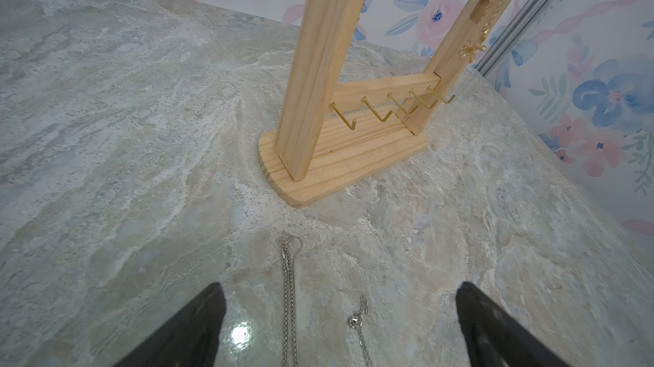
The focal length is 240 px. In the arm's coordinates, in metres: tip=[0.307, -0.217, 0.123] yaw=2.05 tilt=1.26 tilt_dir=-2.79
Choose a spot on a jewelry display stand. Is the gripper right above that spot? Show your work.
Jewelry display stand: pixel (307, 160)
Spot straight below the gripper: (286, 341)
Error right in the image ≈ -0.008 m, ignoring height (the point only appears right of the landing spot because of the viewpoint)
Error up in the image ≈ 0.121 m
Image right, in the arm's axes = (cos(yaw), sin(yaw)) = (cos(2.05), sin(2.05)) = (-0.461, 0.887)
Image up, in the arm's axes = (-sin(yaw), cos(yaw)) = (-0.887, -0.461)
Move = error right × image right + error up × image up = -0.008 × (-0.461, 0.887) + 0.121 × (-0.887, -0.461) = (-0.104, -0.063) m
New position = tip + move = (0.307, -0.217) + (-0.104, -0.063) = (0.203, -0.280) m
Length of the move = √((-0.104)² + (-0.063)²) = 0.122 m
Lined up (within 0.02 m)? 0.122 ≥ 0.02, so no
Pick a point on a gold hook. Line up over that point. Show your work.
Gold hook: pixel (367, 104)
Spot straight below the gripper: (286, 341)
Error right in the image ≈ 0.038 m
Error up in the image ≈ 0.174 m
Image right, in the arm's axes = (cos(yaw), sin(yaw)) = (cos(2.05), sin(2.05)) = (-0.461, 0.887)
Image up, in the arm's axes = (-sin(yaw), cos(yaw)) = (-0.887, -0.461)
Move = error right × image right + error up × image up = 0.038 × (-0.461, 0.887) + 0.174 × (-0.887, -0.461) = (-0.172, -0.047) m
New position = tip + move = (0.307, -0.217) + (-0.172, -0.047) = (0.135, -0.264) m
Length of the move = √((-0.172)² + (-0.047)²) = 0.178 m
Already lined up (within 0.02 m)? 0.178 ≥ 0.02, so no
